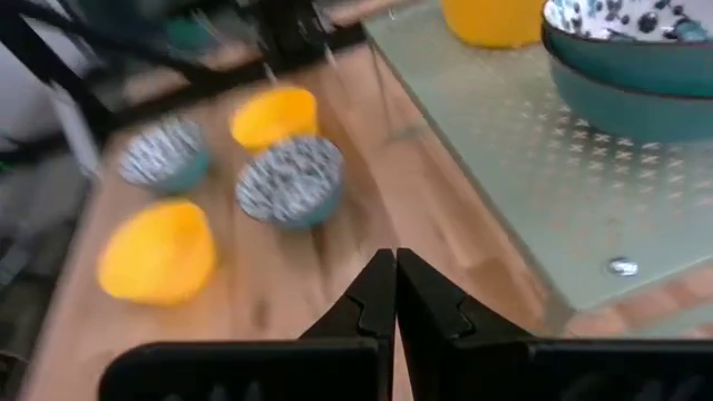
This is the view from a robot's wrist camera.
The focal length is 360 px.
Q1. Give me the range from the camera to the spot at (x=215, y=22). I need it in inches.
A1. 34.3 inches.

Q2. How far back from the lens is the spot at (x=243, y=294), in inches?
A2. 14.6 inches.

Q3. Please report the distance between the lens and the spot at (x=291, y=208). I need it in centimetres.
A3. 41.4 centimetres.

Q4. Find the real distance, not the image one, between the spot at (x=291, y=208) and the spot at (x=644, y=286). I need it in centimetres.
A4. 33.1 centimetres.

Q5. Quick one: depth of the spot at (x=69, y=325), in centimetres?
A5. 39.3 centimetres.

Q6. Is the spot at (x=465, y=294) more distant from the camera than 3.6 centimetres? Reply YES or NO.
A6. YES.

